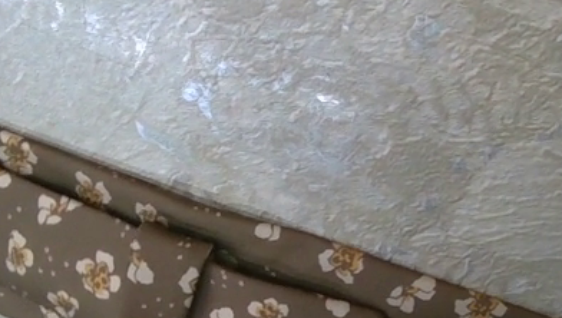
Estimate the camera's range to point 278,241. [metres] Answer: 0.141
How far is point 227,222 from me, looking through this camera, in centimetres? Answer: 14.4
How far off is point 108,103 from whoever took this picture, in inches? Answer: 5.7
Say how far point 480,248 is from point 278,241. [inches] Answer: 1.8
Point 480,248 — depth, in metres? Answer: 0.128
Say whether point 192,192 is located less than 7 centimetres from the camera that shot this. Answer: Nope
